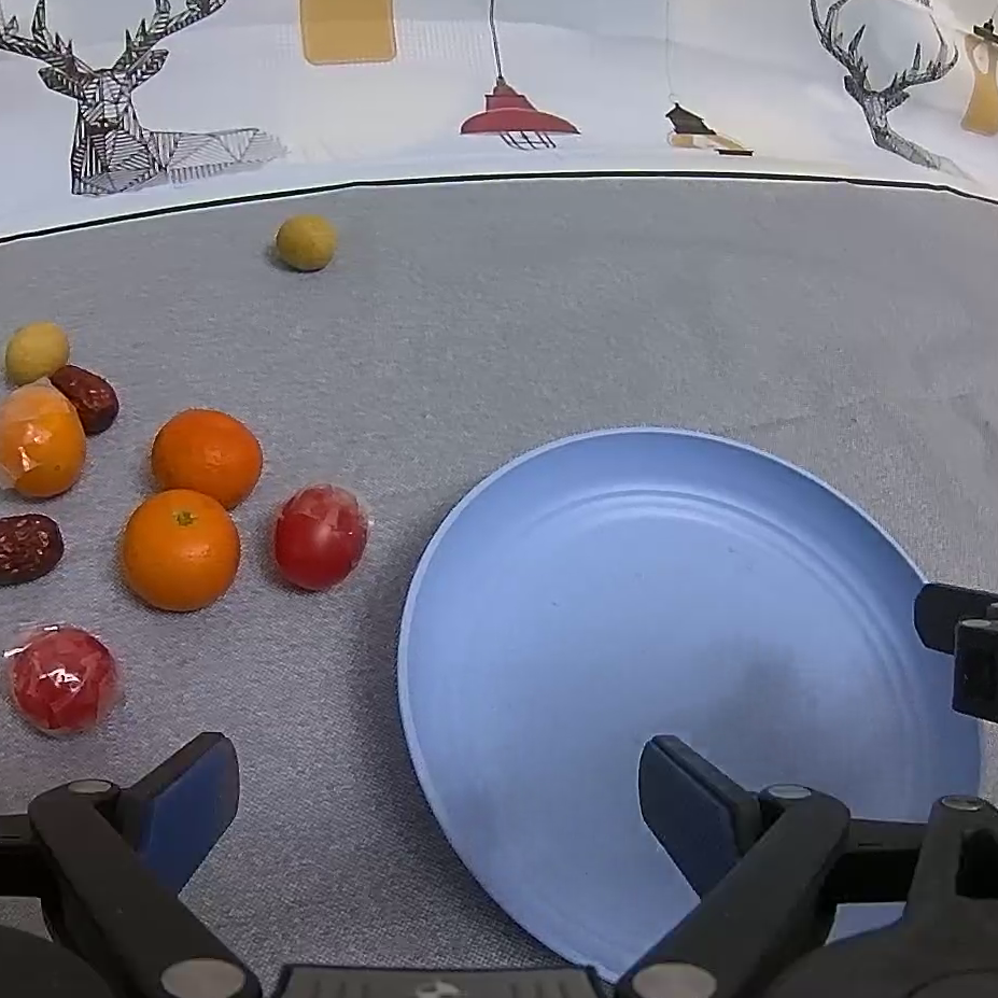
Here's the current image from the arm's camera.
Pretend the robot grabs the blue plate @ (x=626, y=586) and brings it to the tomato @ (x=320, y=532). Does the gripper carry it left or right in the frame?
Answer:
left
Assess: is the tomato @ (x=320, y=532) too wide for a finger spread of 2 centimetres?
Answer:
yes
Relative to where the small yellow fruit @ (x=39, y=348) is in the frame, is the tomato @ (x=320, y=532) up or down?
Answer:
down
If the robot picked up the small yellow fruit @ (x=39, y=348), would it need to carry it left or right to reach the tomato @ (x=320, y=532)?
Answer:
right
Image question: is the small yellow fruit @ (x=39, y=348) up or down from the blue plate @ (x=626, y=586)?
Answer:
up
